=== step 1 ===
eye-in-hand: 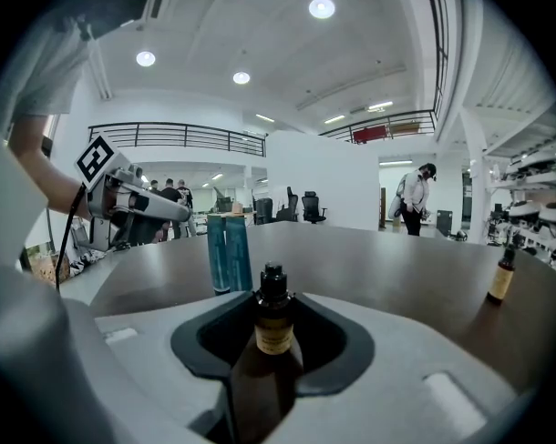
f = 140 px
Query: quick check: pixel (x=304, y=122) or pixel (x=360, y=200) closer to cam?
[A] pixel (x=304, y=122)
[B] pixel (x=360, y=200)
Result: [B] pixel (x=360, y=200)
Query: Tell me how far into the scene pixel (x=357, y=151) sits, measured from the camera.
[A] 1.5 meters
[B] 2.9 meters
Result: [B] 2.9 meters
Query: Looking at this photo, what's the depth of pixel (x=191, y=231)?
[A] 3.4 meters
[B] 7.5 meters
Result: [A] 3.4 meters
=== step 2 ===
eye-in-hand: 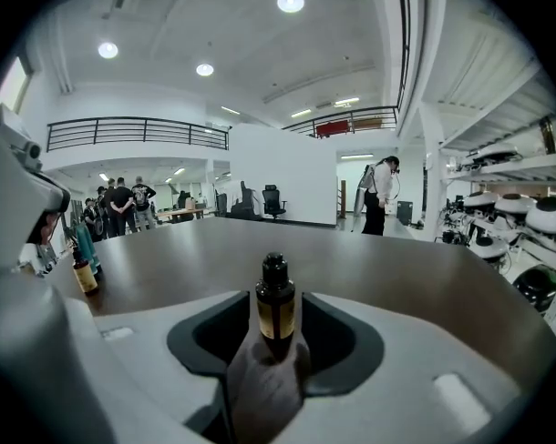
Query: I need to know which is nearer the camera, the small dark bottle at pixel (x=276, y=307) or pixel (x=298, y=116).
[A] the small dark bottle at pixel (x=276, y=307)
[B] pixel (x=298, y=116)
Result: [A] the small dark bottle at pixel (x=276, y=307)
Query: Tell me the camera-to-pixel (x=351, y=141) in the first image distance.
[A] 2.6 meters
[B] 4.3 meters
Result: [B] 4.3 meters
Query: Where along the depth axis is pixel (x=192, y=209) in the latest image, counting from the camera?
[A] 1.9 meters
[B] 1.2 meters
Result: [A] 1.9 meters
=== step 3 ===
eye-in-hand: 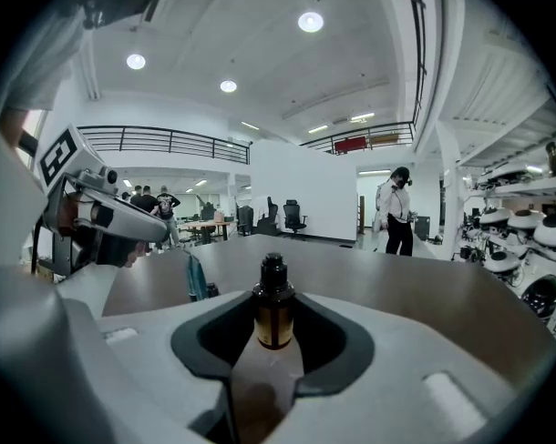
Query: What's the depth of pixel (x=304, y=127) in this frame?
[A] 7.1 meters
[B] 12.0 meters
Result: [A] 7.1 meters
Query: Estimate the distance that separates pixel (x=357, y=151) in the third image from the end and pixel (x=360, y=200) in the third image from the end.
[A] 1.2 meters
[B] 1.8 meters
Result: [A] 1.2 meters
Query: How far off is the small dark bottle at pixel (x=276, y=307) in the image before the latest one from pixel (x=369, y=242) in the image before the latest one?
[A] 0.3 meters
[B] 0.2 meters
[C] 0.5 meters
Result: [A] 0.3 meters
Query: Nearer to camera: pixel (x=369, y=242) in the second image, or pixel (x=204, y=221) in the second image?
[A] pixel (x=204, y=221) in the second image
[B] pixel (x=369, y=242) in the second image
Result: [B] pixel (x=369, y=242) in the second image
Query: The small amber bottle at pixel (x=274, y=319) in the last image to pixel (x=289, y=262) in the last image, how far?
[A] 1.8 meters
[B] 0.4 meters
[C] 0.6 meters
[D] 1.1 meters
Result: [B] 0.4 meters
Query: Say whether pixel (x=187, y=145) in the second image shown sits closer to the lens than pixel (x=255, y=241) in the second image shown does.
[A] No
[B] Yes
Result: [A] No
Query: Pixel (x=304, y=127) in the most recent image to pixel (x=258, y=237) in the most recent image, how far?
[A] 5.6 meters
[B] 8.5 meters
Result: [B] 8.5 meters
